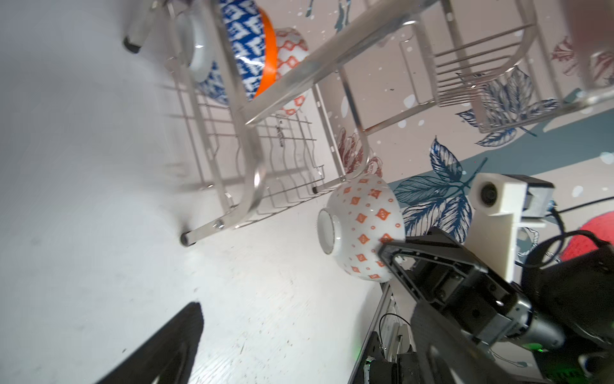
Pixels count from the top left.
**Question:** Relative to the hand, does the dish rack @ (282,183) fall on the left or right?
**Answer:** Left

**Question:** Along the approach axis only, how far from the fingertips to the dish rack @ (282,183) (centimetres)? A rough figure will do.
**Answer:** Approx. 32 centimetres

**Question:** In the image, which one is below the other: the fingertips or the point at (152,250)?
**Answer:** The fingertips

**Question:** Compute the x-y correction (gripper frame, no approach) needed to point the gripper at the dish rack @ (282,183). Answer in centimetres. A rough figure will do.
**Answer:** Left: 4 centimetres / down: 10 centimetres

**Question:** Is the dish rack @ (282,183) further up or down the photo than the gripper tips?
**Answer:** Up

